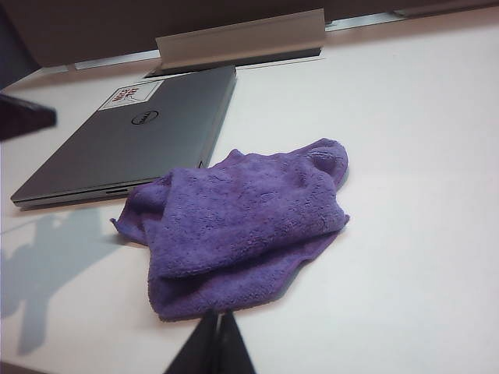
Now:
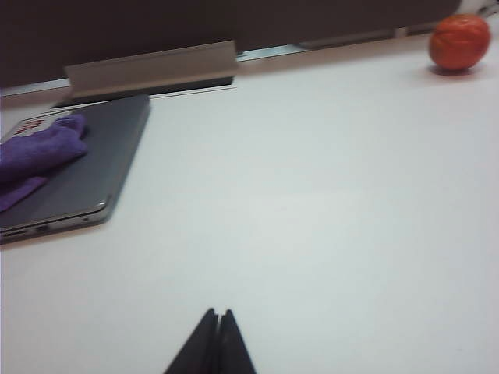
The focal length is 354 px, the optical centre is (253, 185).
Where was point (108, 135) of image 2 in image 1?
[198, 103]
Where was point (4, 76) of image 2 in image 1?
[102, 47]
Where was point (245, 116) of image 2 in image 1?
[334, 88]
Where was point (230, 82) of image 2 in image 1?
[318, 53]
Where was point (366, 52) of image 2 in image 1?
[476, 20]
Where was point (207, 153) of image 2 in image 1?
[294, 125]
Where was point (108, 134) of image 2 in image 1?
[198, 103]
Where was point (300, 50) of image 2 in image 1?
[396, 18]
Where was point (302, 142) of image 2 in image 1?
[401, 117]
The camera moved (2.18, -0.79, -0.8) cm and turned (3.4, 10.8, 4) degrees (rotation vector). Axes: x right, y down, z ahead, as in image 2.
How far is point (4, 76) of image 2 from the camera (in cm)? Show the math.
In image 1: (102, 47)
Lens distortion: small
With the camera's turn undone = (102, 47) rotated by (-3.4, -10.8, -4) degrees = (10, 71)
Disparity in x = 10 - 4 = 6 px, too small to triangulate
Depth by eye ≈ 80.1 cm
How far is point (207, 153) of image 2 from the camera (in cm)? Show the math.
In image 1: (294, 125)
Lens distortion: small
With the camera's turn undone = (294, 125) rotated by (-3.4, -10.8, -4) degrees = (224, 146)
Disparity in x = 224 - 207 = 17 px
Pixels from centre = 224 - 253 = -29 px
Depth = (focal length × move right - pixels from centre × move ahead) / disparity = (354 × 2.18 - (-29) × (-0.8)) / 17 = (771.72 - 23.2) / 17 = 748.52 / 17 = 44.0 cm
